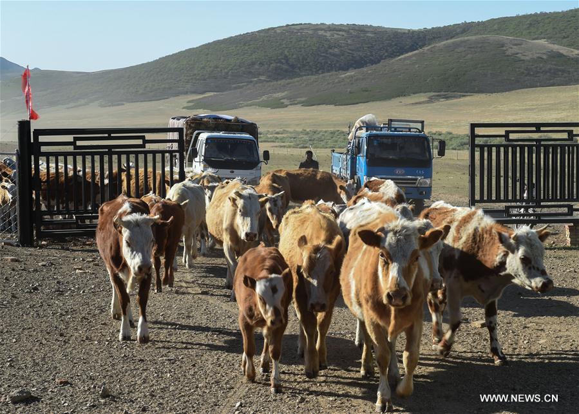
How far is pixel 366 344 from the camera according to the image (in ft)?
26.2

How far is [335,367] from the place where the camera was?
8.36 metres

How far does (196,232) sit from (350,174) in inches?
347

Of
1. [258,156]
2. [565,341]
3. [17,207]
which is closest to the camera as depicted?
[565,341]

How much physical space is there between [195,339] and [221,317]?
1.16 m

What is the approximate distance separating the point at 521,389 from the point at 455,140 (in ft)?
173

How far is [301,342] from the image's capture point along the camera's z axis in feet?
28.7

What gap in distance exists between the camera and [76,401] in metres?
7.23

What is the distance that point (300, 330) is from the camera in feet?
28.5

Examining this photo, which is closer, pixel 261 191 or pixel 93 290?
pixel 93 290

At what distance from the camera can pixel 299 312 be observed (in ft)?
27.2

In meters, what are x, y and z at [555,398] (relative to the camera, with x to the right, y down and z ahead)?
(2.58, 1.86, 7.37)

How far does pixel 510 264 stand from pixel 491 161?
8.63 meters

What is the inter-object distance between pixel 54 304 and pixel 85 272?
96.5 inches

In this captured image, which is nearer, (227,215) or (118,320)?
(118,320)

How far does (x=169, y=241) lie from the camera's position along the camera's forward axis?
11.6m

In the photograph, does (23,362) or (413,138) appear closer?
(23,362)

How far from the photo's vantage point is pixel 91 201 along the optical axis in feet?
57.3

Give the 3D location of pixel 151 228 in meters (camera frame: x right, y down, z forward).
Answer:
(-1.73, 0.26, 9.48)

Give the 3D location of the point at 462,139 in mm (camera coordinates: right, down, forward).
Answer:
(13491, -5266, 59281)

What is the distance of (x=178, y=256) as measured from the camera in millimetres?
15711

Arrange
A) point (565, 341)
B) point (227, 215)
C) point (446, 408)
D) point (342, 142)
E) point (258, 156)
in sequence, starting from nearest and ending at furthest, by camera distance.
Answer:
point (446, 408) → point (565, 341) → point (227, 215) → point (258, 156) → point (342, 142)

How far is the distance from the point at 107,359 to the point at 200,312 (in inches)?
95.8
